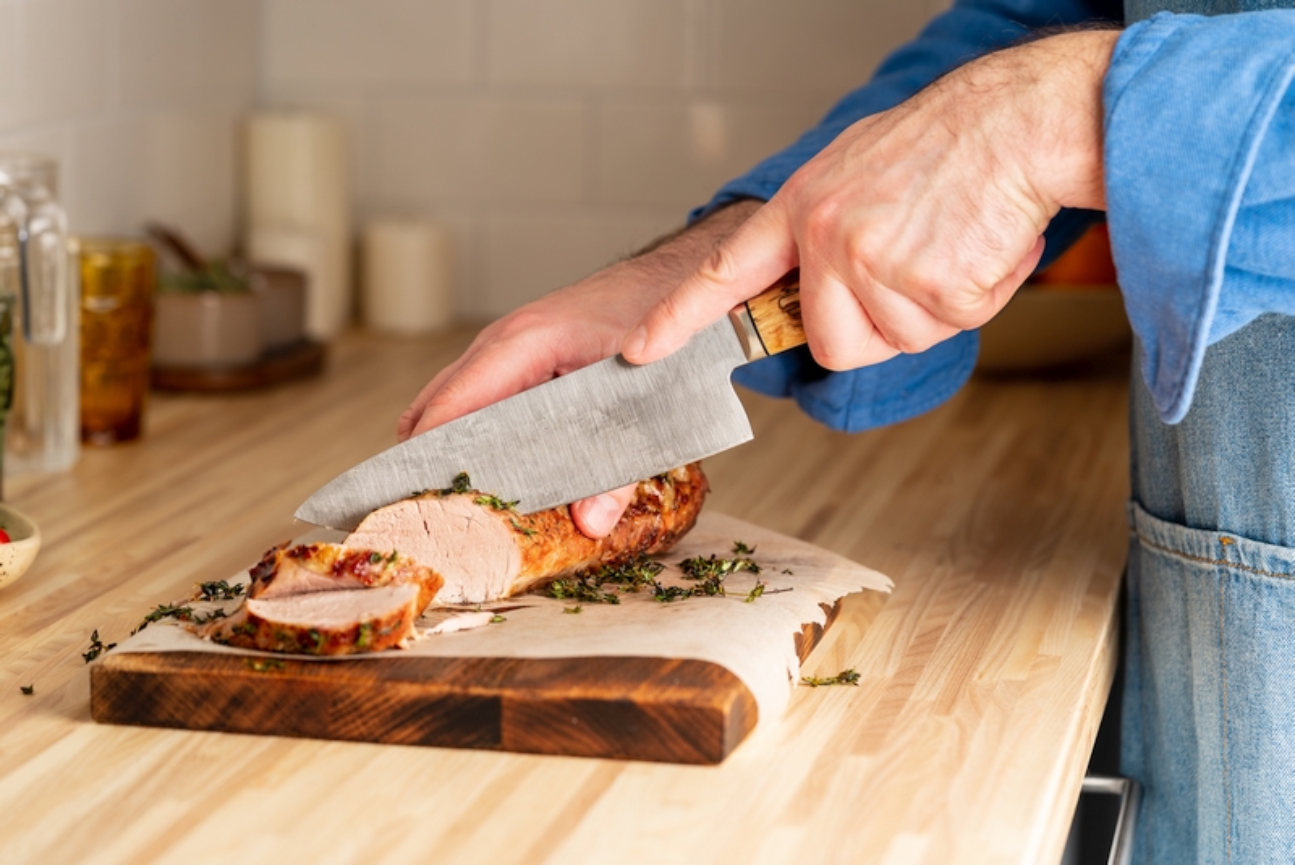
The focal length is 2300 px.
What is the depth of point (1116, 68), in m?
0.816
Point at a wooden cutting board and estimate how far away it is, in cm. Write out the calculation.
Position in the image: (525, 669)
Endpoints: (97, 715), (887, 585)
Span in pixels = sqrt((887 - 97)**2 + (715 - 585)**2) = 801 px
Real span ~ 29.7 cm
Depth = focal length * real span / span in pixels = 2300 * 29.7 / 801 = 85.3 cm
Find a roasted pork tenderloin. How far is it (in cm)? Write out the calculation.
Position in the image: (436, 566)
Endpoints: (193, 629), (703, 498)
Span in pixels = sqrt((703 - 193)**2 + (629 - 498)**2) = 527 px
Real span ~ 21.1 cm
Depth = focal length * real span / span in pixels = 2300 * 21.1 / 527 = 92.1 cm
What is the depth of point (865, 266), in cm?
85.4
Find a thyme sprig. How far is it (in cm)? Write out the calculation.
Position in the image: (716, 567)
Endpoints: (679, 567), (758, 566)
Span in pixels = sqrt((758 - 679)**2 + (567 - 566)**2) = 79 px
Real span ~ 3.3 cm
Depth = focal length * real span / span in pixels = 2300 * 3.3 / 79 = 96.1 cm
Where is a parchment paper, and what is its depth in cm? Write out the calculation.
Position in the image: (630, 617)
Endpoints: (112, 650), (889, 585)
Span in pixels = sqrt((889 - 112)**2 + (650 - 585)**2) = 780 px
Real span ~ 30.2 cm
Depth = focal length * real span / span in pixels = 2300 * 30.2 / 780 = 89.1 cm
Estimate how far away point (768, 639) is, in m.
0.884
